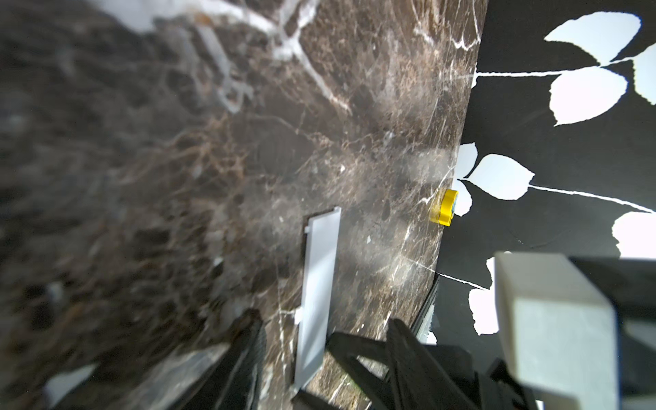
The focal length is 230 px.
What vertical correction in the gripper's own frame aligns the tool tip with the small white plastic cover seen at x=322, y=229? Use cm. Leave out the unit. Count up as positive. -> 2.3
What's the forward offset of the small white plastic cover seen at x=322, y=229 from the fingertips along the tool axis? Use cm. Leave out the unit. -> 3.5
